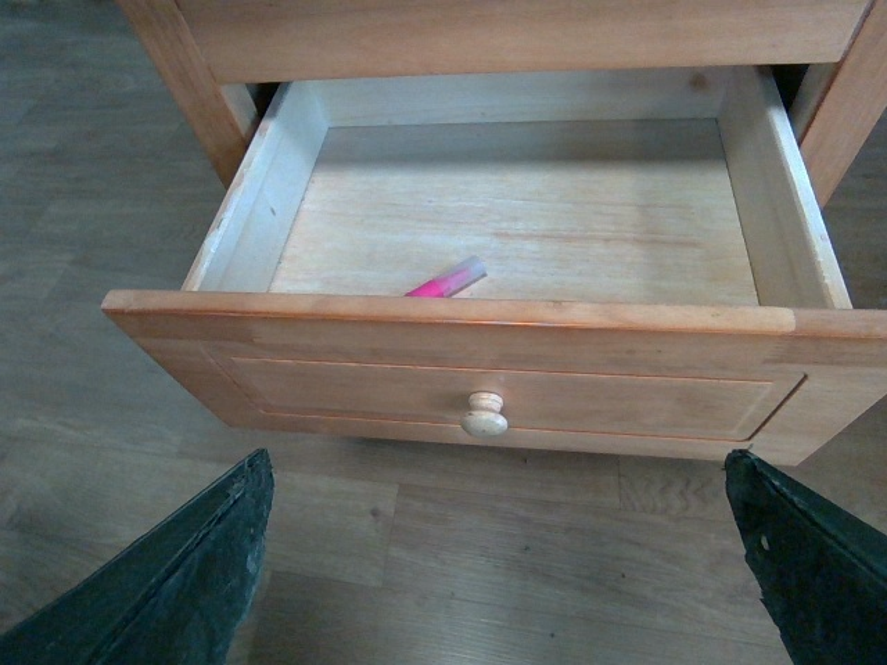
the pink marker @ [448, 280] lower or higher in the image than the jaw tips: higher
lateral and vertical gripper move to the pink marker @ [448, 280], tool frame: 0.006 m left, 0.084 m down
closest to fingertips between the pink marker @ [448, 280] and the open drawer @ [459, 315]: the open drawer
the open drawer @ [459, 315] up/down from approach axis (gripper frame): 0.040 m down
